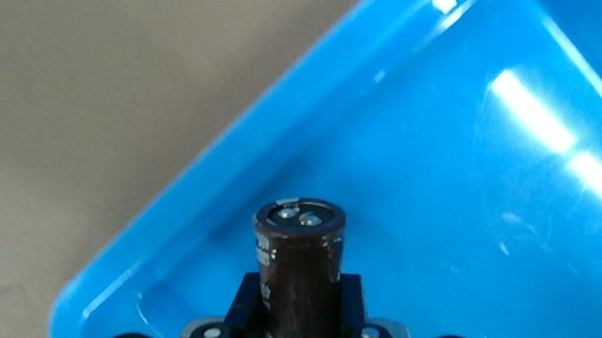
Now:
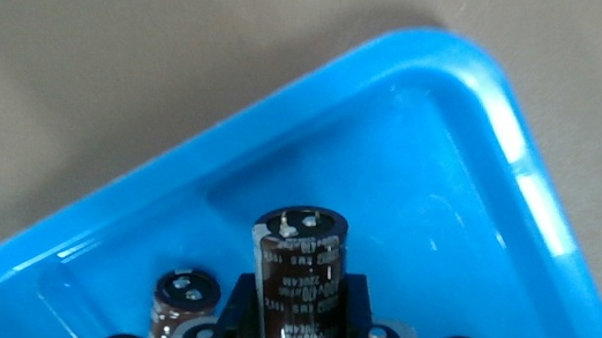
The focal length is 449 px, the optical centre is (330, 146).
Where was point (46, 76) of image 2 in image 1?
[109, 77]
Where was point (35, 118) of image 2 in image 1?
[105, 125]
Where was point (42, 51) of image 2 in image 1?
[100, 51]
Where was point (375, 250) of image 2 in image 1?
[500, 189]
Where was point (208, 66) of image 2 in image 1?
[270, 20]
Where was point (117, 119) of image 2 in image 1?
[187, 105]
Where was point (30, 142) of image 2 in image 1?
[105, 153]
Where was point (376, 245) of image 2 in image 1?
[500, 181]
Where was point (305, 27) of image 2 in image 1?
out of view
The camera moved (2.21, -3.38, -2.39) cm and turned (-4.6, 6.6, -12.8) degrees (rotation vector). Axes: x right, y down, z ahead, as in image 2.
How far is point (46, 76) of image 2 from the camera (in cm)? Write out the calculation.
In image 1: (109, 77)
Lens distortion: small
Corrected for the turn = (109, 77) rotated by (4.6, -6.6, 12.8) degrees = (63, -24)
Parallax in y = -24 - 76 = -100 px
Pixels from centre = -24 - 146 = -170 px
Depth = (focal length * move down - pixels from centre * move ahead) / parallax = (449 * (-3.38) - (-170) * (-2.39)) / (-100) = (-1517.62 - 406.3) / (-100) = -1923.92 / (-100) = 19.2 cm
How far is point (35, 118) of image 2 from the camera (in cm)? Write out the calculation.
In image 1: (105, 125)
Lens distortion: small
Corrected for the turn = (105, 125) rotated by (4.6, -6.6, 12.8) degrees = (49, 27)
Parallax in y = 27 - 118 = -91 px
Pixels from centre = 27 - 146 = -119 px
Depth = (focal length * move down - pixels from centre * move ahead) / parallax = (449 * (-3.38) - (-119) * (-2.39)) / (-91) = (-1517.62 - 284.41) / (-91) = -1802.03 / (-91) = 19.8 cm
